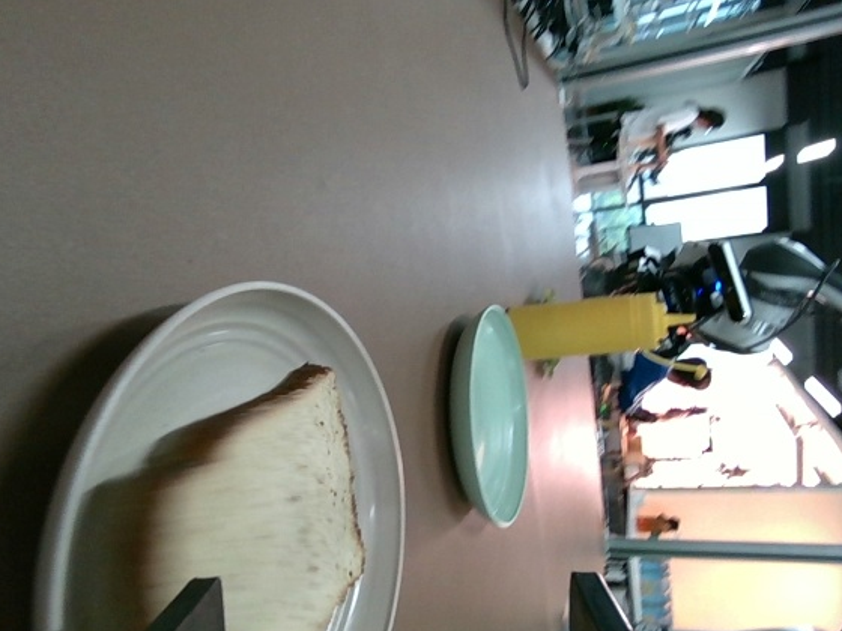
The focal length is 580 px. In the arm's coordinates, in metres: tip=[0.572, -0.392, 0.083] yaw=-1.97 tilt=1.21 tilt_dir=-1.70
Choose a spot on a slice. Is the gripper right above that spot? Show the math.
Slice: at (262, 532)
Spot straight below the gripper: (199, 571)
Offset right in the picture ≈ 0.032 m
Offset up in the picture ≈ 0.009 m
Picture right, in the arm's axes = (cos(yaw), sin(yaw)) = (cos(-1.97), sin(-1.97)) = (-0.389, -0.921)
Picture up, in the arm's axes = (-sin(yaw), cos(yaw)) = (0.921, -0.389)
Move = offset right × picture right + offset up × picture up = 0.032 × (-0.389, -0.921) + 0.009 × (0.921, -0.389) = (-0.004, -0.033) m
Goal = tip + move = (0.572, -0.392) + (-0.004, -0.033) = (0.568, -0.425) m
Length of the move = √((-0.004)² + (-0.033)²) = 0.033 m
Lined up (within 0.02 m)? 0.033 ≥ 0.02, so no
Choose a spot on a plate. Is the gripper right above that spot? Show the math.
Plate: at (388, 449)
Spot straight below the gripper: (199, 571)
Offset right in the picture ≈ 0.129 m
Offset up in the picture ≈ 0.041 m
Picture right, in the arm's axes = (cos(yaw), sin(yaw)) = (cos(-1.97), sin(-1.97)) = (-0.389, -0.921)
Picture up, in the arm's axes = (-sin(yaw), cos(yaw)) = (0.921, -0.389)
Move = offset right × picture right + offset up × picture up = 0.129 × (-0.389, -0.921) + 0.041 × (0.921, -0.389) = (-0.012, -0.135) m
Goal = tip + move = (0.572, -0.392) + (-0.012, -0.135) = (0.560, -0.527) m
Length of the move = √((-0.012)² + (-0.135)²) = 0.136 m
Lined up (within 0.02 m)? 0.136 ≥ 0.02, so no
